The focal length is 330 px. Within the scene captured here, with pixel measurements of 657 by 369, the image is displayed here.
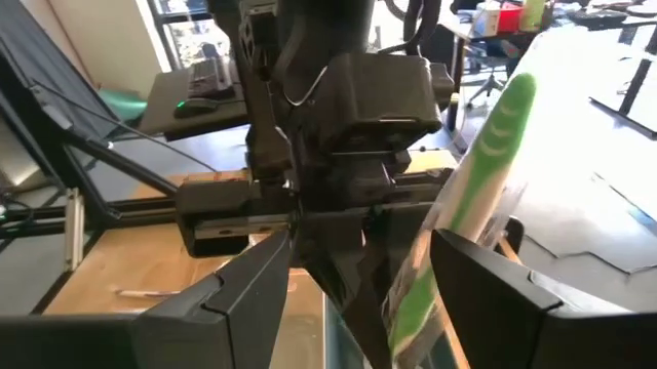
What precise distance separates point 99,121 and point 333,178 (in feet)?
10.958

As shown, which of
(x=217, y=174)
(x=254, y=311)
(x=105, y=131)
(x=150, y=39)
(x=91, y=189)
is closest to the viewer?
(x=254, y=311)

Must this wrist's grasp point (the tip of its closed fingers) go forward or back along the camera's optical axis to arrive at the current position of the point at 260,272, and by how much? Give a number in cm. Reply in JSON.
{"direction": "back", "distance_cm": 3.5}

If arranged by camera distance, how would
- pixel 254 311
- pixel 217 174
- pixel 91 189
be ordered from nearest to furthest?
pixel 254 311 < pixel 91 189 < pixel 217 174

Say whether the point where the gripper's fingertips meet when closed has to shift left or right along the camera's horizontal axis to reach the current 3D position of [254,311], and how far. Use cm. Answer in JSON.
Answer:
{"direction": "left", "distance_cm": 2.8}

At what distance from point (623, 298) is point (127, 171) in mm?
1801

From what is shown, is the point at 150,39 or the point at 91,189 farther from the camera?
the point at 150,39

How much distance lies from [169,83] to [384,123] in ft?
4.330

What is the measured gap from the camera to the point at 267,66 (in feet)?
0.767

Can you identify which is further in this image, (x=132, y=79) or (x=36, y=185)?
(x=132, y=79)

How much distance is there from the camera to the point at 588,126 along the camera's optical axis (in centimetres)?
250.5

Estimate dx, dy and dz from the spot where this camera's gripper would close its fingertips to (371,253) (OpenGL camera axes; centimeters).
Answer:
(0.8, -1.7, -6.0)

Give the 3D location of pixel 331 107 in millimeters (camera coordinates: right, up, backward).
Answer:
(-2, 33, -141)

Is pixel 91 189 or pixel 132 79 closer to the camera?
pixel 91 189

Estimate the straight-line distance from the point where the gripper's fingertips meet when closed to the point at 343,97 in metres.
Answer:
0.059

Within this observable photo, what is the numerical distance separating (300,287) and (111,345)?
43.8 centimetres

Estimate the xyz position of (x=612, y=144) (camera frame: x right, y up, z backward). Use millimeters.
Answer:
(1932, 280, -2284)

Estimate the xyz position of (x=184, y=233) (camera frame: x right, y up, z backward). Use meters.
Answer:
(-0.071, -0.023, -0.155)

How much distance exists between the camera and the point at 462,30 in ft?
6.686

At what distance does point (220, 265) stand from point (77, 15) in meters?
3.571

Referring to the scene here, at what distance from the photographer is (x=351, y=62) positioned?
0.445 feet

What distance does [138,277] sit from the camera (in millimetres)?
565

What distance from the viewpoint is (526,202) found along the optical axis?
188.0 centimetres

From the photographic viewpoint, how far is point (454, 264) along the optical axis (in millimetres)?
90

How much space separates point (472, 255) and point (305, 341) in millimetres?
417

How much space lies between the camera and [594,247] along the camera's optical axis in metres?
1.571

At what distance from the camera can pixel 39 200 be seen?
2.344 meters
